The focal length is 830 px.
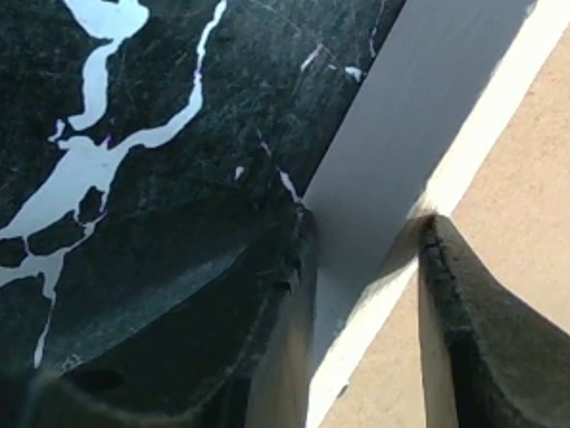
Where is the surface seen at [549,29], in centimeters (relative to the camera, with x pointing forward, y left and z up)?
(12.9, -4.3, 3.0)

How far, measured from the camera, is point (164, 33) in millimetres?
104

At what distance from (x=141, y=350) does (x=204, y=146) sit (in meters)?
0.044

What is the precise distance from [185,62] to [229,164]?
0.082 ft

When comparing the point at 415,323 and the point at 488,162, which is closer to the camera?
the point at 488,162

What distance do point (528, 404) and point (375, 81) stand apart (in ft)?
0.268

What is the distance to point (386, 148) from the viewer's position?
13.9 centimetres

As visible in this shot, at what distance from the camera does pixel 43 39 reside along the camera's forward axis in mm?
93

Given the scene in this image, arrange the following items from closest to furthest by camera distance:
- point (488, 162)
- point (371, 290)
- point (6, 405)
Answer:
point (6, 405), point (371, 290), point (488, 162)

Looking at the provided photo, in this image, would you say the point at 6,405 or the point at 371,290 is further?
the point at 371,290

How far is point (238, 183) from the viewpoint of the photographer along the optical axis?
0.136 m

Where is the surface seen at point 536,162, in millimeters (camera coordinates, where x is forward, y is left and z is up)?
(202, -63, 13)

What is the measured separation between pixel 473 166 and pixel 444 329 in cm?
5.3

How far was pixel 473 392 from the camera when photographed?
3.04 inches

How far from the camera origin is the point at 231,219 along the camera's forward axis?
0.468ft

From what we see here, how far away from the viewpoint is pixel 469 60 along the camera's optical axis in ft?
0.418

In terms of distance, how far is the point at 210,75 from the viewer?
0.114 m

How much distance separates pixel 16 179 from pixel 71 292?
0.028m

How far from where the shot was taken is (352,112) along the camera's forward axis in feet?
0.463

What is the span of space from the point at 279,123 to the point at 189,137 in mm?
18

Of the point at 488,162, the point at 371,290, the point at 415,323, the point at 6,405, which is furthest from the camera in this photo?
the point at 415,323

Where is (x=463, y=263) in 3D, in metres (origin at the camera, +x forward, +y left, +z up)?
(0.114, -0.025, -0.007)
